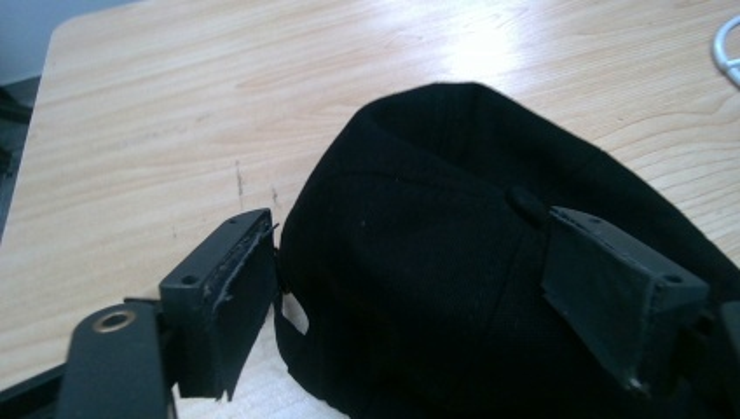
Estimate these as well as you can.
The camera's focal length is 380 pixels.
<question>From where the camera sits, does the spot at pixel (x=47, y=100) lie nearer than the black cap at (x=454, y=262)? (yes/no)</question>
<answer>no</answer>
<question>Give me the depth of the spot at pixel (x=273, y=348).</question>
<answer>roughly 7.3 inches</answer>
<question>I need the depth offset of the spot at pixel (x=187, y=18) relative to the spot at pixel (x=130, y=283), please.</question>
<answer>roughly 5.9 inches</answer>
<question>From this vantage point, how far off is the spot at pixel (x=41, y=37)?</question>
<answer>roughly 41.0 inches</answer>
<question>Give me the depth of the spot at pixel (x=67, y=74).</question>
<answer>roughly 12.9 inches</answer>
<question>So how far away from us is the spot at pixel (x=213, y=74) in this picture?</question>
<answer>roughly 12.2 inches</answer>
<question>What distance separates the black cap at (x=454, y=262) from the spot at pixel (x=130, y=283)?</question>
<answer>roughly 7.6 inches</answer>
